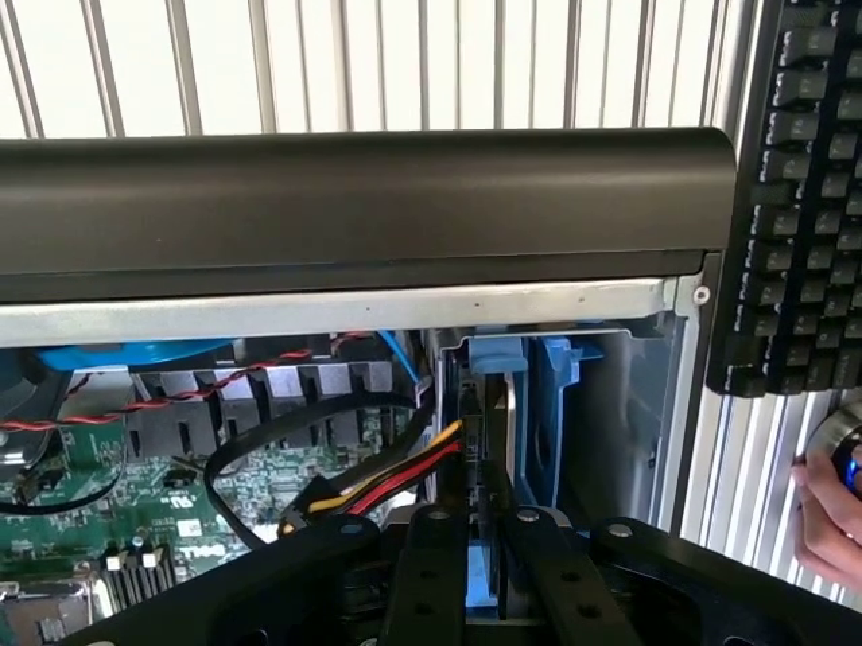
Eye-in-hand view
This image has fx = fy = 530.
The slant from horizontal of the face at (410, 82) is 0°.
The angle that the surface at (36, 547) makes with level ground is 1°.
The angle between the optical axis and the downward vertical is 19°.
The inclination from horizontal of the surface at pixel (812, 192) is 18°.
